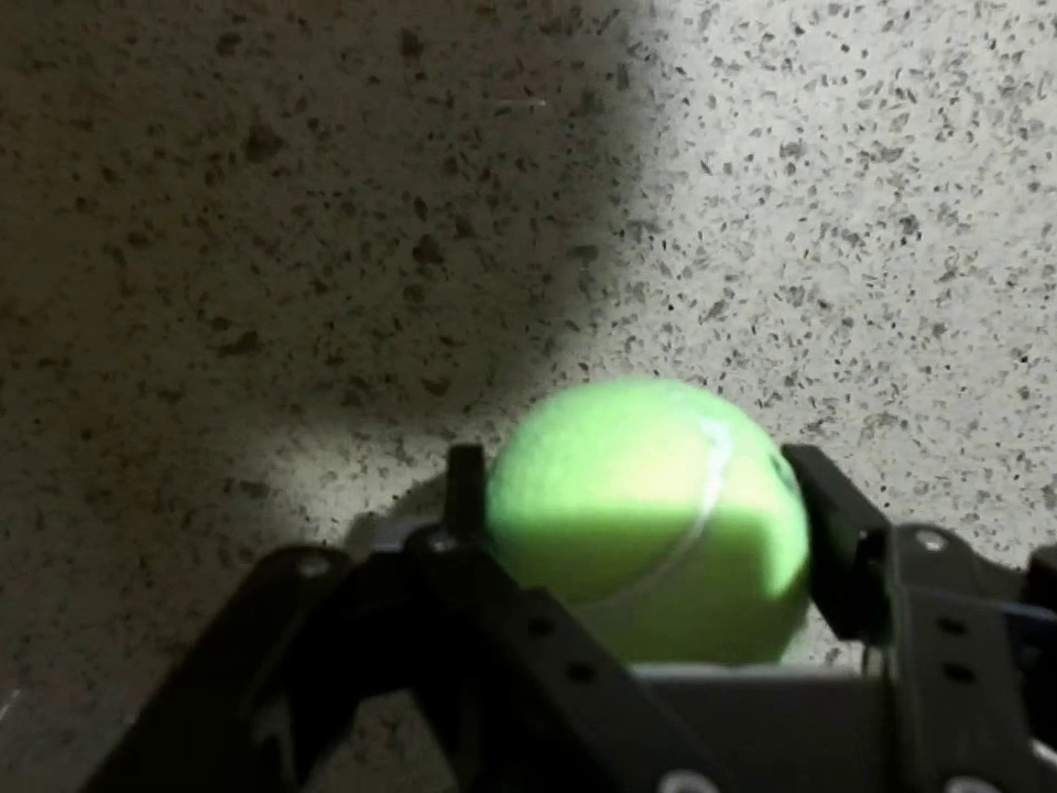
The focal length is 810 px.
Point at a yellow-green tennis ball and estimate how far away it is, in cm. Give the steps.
Position in the image: (647, 516)
Opposite edges: (488, 518), (806, 522)
Size in pixels = sqrt((806 - 488)^2 + (522 - 518)^2) = 318 px
Real size: about 5.6 cm
Depth = focal length * real size / size in pixels = 810 * 5.6 / 318 = 14.3 cm
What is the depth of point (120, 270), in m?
0.25
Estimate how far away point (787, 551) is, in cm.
13.9
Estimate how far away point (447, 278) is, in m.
0.26
